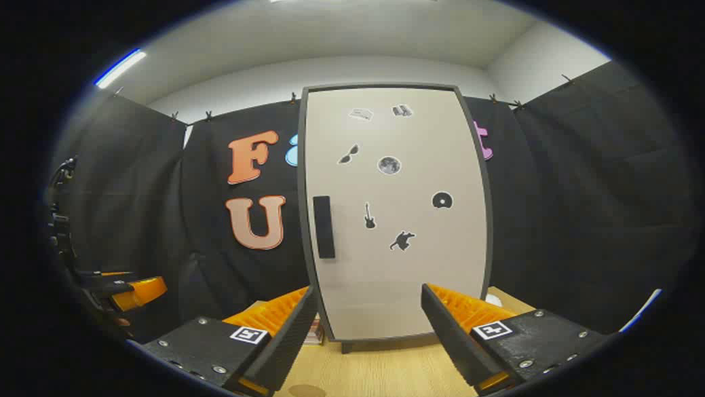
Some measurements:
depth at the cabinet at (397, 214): 40cm
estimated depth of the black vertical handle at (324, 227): 40cm
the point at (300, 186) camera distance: 42cm
